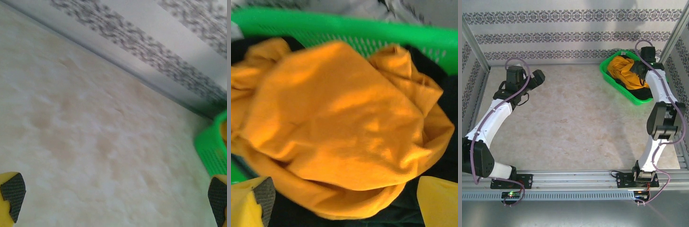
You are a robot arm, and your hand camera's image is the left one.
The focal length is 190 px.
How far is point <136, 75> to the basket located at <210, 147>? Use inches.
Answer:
10.7
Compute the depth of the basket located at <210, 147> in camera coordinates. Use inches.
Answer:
18.9
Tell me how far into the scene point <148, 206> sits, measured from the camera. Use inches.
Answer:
15.0
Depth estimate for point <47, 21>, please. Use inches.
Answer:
16.3
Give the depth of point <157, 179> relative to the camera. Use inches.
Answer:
16.5
